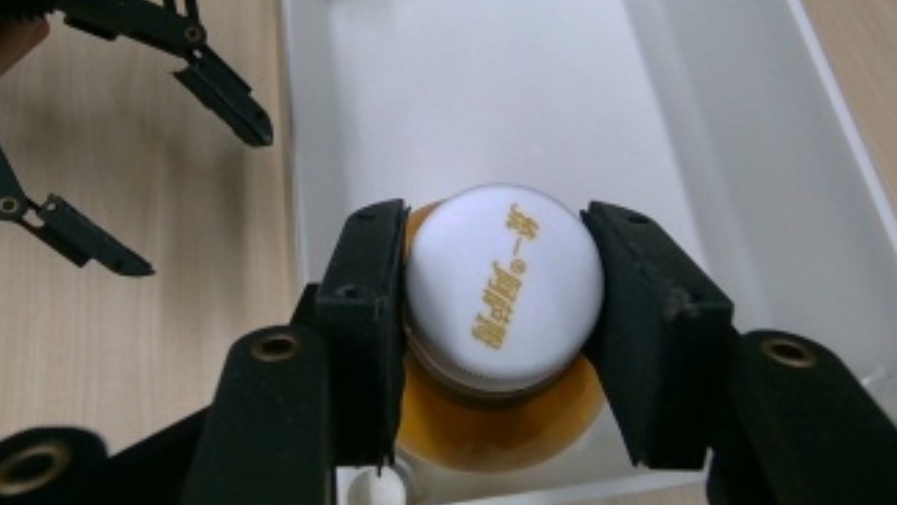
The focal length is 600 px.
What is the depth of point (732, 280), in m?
0.274
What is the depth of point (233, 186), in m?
0.294
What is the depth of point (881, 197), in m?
0.205
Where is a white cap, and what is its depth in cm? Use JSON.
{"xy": [503, 274], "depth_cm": 8.4}
